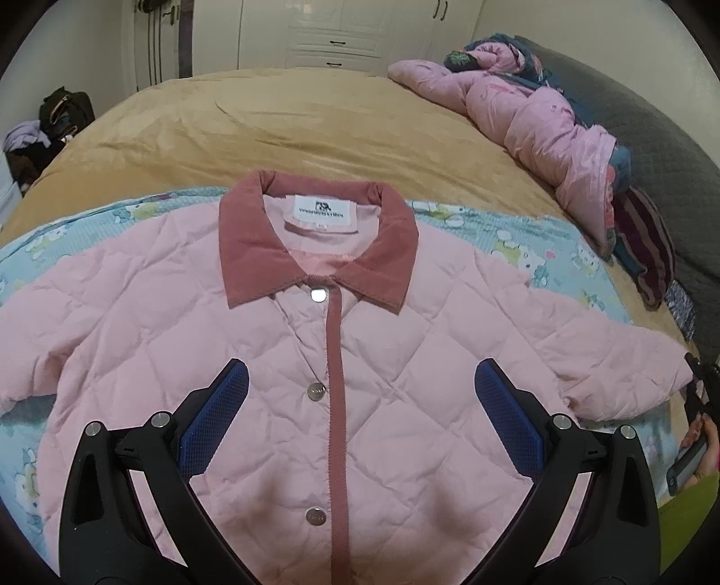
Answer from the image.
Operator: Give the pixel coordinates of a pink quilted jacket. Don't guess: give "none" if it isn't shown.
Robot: (405, 360)
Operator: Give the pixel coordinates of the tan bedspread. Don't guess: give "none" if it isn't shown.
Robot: (293, 121)
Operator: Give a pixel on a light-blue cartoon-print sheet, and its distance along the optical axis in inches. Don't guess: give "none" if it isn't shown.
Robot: (531, 243), 16.8 inches
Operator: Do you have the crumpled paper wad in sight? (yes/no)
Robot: no
